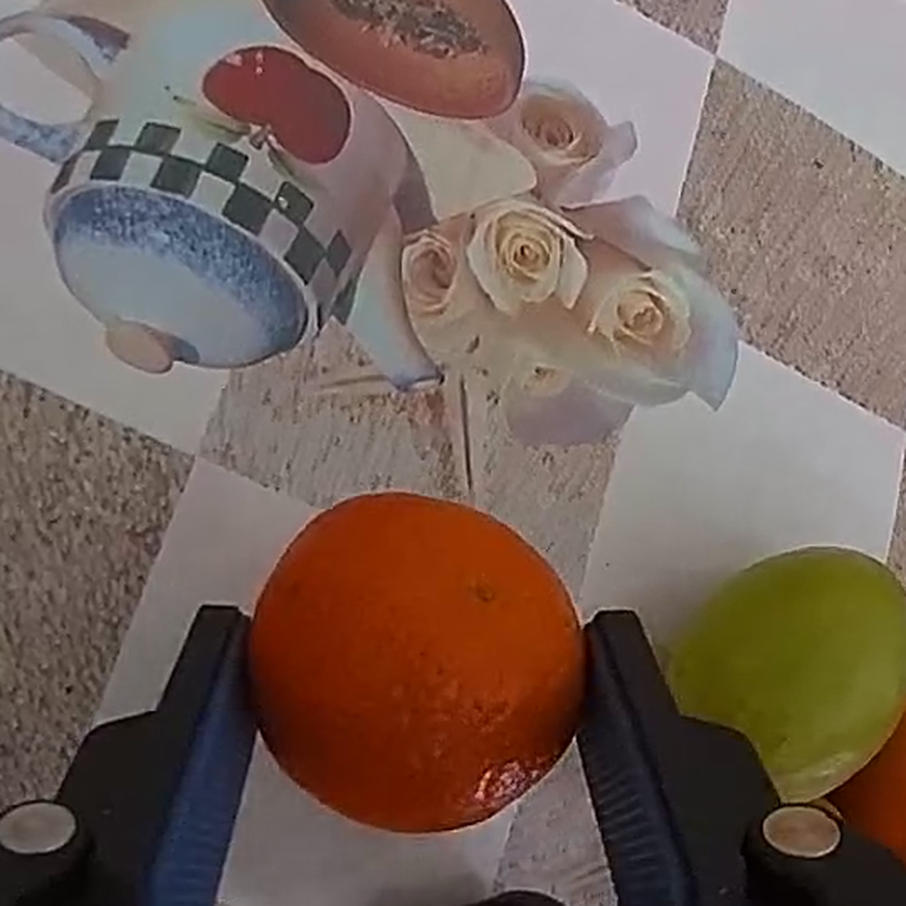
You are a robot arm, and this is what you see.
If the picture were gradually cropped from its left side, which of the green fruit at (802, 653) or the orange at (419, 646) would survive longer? The green fruit.
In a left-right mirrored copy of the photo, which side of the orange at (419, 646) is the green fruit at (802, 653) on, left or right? Left.
